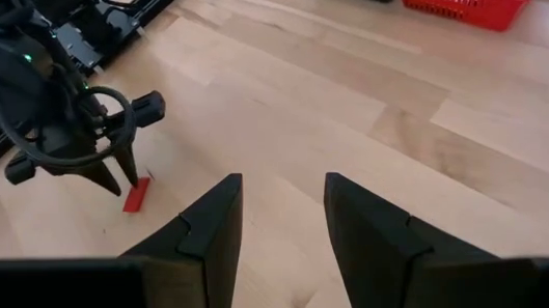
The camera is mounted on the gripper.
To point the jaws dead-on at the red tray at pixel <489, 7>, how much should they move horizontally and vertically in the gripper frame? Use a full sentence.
To center the red tray at pixel <489, 7> on the tool axis, the gripper moves 250 millimetres right and 53 millimetres up.
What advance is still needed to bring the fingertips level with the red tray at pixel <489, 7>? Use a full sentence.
The remaining forward travel before the fingers are even with the red tray at pixel <489, 7> is 303 millimetres.
